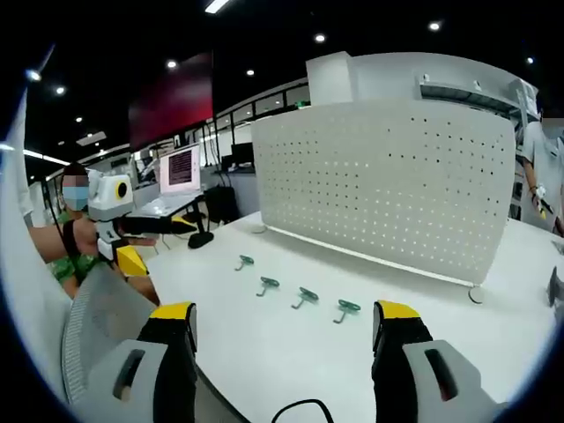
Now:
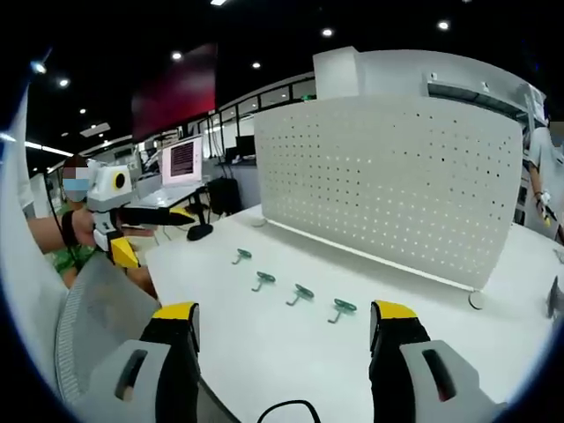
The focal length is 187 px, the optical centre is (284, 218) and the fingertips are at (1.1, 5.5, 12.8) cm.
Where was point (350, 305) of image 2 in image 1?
[354, 305]
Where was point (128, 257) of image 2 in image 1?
[136, 265]
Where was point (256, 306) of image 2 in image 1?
[261, 311]
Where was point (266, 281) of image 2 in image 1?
[270, 286]
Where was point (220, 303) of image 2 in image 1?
[224, 309]
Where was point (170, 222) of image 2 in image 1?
[172, 231]
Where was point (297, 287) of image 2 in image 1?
[301, 290]
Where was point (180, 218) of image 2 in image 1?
[181, 227]
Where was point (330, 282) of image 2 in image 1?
[333, 284]
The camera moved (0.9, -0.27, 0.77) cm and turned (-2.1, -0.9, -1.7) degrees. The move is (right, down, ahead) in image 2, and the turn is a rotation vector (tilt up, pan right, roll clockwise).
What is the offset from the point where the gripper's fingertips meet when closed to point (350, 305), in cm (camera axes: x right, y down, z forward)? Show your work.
In image 1: (354, 305)
Lens distortion: too large to triangulate
Estimated depth ≈ 28.1 cm
Right of the camera ≈ 11.3 cm
Down from the camera ≈ 15.0 cm
From the fingertips = (right, down, depth) - fingertips = (11.3, 15.0, 28.1) - (1.1, 5.5, 12.8) = (10.2, 9.5, 15.3) cm
Would closing now pinch that exact spot? no
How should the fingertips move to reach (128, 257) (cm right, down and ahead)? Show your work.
In image 1: (136, 265)
Lens distortion: too large to triangulate
Estimated depth ≈ 13.7 cm
Right of the camera ≈ -16.0 cm
Down from the camera ≈ 4.0 cm
From the fingertips = (right, down, depth) - fingertips = (-16.0, 4.0, 13.7) - (1.1, 5.5, 12.8) = (-17.1, -1.5, 0.9) cm
Would closing now pinch that exact spot? no
